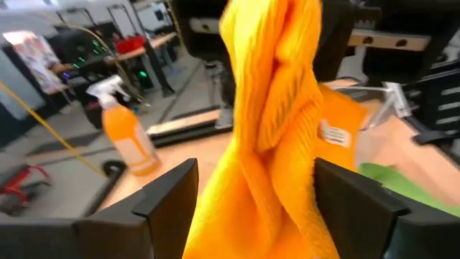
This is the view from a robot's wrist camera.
right shift needed to reach the green cloth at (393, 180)? Yes or no? Answer: Yes.
In the picture from the camera on the wrist, what's the up/down difference between the green cloth and the gripper's direction line? Roughly is fine. Tell me briefly. Answer: 13 cm down in the wrist view.
Tell me how much farther the gripper must advance to line up with the green cloth. Roughly is fine. Tell me briefly. Answer: 20 cm from the fingertips.
